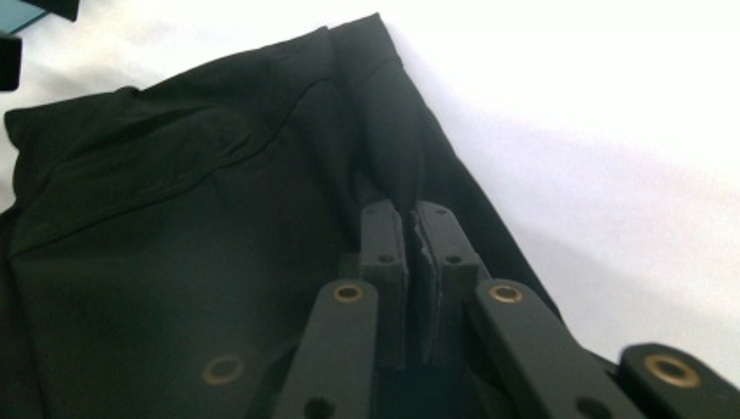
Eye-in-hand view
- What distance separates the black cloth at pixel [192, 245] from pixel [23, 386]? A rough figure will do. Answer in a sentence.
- The distance separating the black cloth at pixel [192, 245] and pixel [23, 386] is roughly 8 cm.
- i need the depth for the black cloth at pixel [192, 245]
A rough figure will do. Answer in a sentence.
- From the lens, the black cloth at pixel [192, 245] is about 17 cm away.
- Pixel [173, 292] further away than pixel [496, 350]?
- Yes
